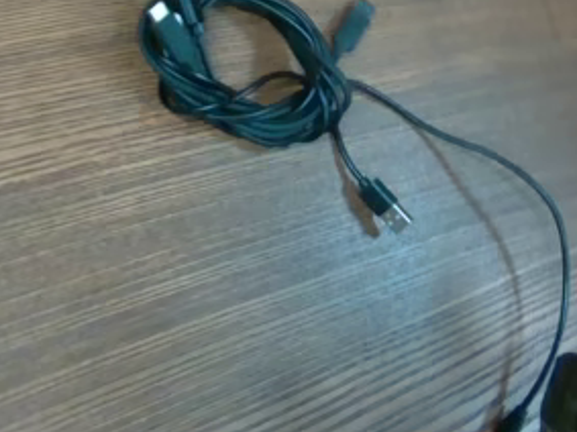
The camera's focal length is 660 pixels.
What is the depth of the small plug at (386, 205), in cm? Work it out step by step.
Real span ≈ 3.4 cm
Opposite edges: (362, 181), (407, 226)
Span in the image = √((407 - 362)² + (226 - 181)²) = 64 px
Depth = focal length × real span / span in the image = 660 × 3.4 / 64 = 35.1 cm
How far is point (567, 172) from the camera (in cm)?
41.3
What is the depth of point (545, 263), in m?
0.386
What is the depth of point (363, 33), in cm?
37.7
